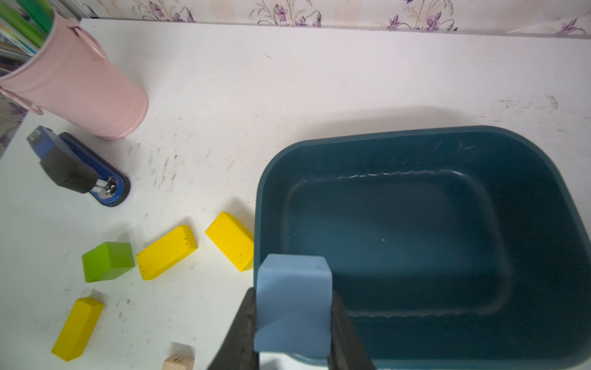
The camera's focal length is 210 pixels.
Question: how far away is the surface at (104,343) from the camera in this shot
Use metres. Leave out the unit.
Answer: 0.227

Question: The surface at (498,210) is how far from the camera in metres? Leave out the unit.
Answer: 0.195

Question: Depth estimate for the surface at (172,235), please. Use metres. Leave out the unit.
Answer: 0.237

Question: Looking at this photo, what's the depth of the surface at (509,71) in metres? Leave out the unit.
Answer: 0.266

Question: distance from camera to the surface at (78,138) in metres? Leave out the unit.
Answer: 0.311

